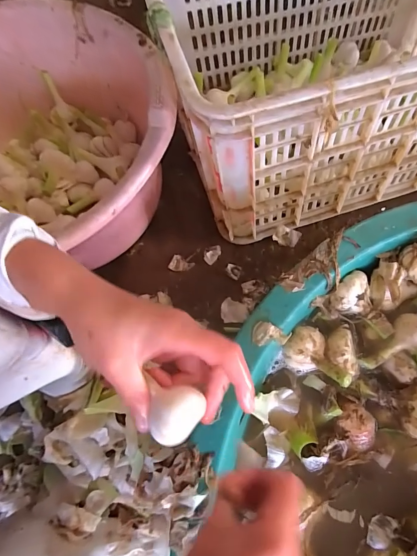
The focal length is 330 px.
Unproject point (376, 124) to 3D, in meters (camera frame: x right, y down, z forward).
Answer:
(0.228, -0.199, 0.429)

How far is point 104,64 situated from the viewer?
65.9cm

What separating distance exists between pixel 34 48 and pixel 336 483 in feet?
2.72

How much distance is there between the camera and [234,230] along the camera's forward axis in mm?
599

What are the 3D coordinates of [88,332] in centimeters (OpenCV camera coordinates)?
(-7.5, 3.9, 23.6)

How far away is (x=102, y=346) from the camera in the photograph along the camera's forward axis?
233 mm

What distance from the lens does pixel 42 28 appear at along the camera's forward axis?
26.47 inches

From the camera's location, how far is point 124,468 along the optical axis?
42.4 cm

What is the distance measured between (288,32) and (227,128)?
43.5 cm

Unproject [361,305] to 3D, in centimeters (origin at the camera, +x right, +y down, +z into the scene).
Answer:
(18.4, 3.5, 36.2)

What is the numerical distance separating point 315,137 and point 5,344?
1.285 ft

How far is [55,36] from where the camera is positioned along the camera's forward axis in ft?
2.21

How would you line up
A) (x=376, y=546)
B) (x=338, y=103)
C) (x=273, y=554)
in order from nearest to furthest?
1. (x=273, y=554)
2. (x=376, y=546)
3. (x=338, y=103)

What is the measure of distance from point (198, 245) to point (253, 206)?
162 mm

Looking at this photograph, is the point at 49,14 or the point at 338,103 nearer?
the point at 338,103

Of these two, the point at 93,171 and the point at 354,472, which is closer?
the point at 354,472

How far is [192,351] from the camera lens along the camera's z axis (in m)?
0.23

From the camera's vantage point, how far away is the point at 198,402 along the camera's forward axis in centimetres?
23.5

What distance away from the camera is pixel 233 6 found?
0.63m

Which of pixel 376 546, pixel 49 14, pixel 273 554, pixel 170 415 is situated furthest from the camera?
pixel 49 14

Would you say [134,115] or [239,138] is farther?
[134,115]

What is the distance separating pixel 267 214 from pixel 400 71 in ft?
0.87

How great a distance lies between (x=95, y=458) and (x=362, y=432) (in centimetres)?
31.8
